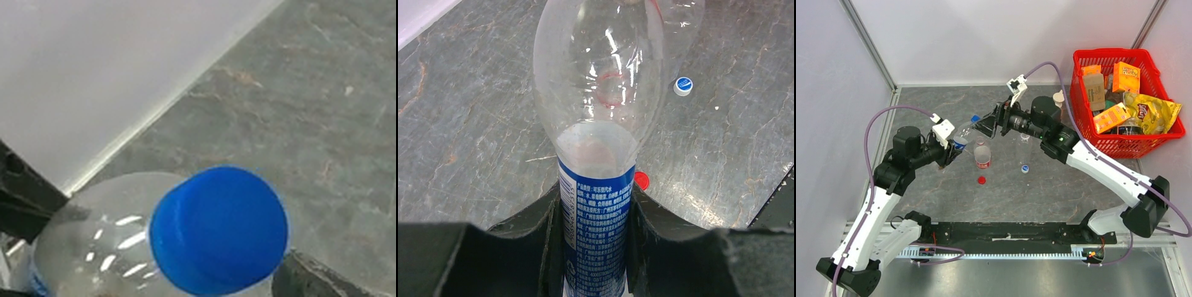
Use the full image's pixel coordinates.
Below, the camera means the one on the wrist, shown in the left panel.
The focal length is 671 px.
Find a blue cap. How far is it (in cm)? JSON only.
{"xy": [219, 231], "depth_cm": 15.8}
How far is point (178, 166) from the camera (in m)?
0.668
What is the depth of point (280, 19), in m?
0.692
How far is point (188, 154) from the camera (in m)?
0.669
